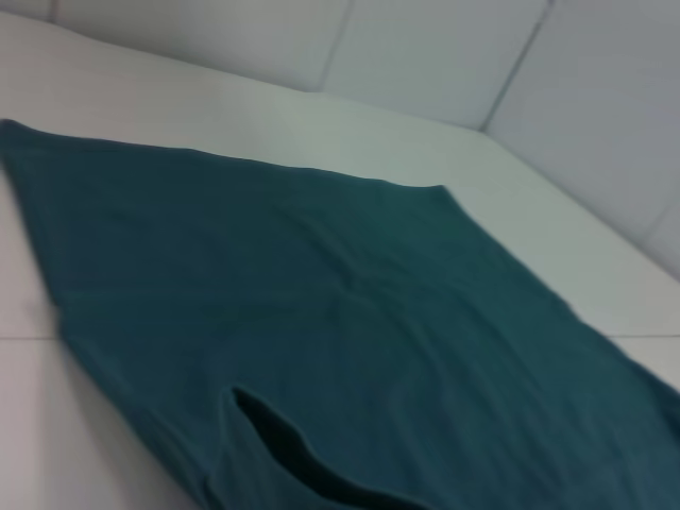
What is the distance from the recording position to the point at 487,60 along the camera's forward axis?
1.147 m

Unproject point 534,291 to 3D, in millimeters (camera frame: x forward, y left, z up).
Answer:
(676, -210, -34)

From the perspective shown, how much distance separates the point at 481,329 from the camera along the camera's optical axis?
0.565 m

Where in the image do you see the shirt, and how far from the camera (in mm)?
(320,309), 491 mm

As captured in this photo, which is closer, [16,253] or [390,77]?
[16,253]

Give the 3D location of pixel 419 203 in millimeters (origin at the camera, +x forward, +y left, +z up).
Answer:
(768, -102, 66)

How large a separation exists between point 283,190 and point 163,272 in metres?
0.223

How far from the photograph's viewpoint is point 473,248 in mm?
718

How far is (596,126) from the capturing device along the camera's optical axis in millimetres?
1061

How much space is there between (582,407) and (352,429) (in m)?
0.226

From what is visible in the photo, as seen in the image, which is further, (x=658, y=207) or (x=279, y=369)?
(x=658, y=207)

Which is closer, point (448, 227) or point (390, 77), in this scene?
point (448, 227)

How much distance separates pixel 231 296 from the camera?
1.513ft

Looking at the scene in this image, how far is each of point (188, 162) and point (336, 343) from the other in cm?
26.3

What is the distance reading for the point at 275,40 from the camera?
3.136 feet

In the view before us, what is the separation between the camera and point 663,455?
505mm

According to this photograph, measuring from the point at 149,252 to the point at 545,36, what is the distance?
925 mm

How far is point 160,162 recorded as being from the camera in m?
0.600
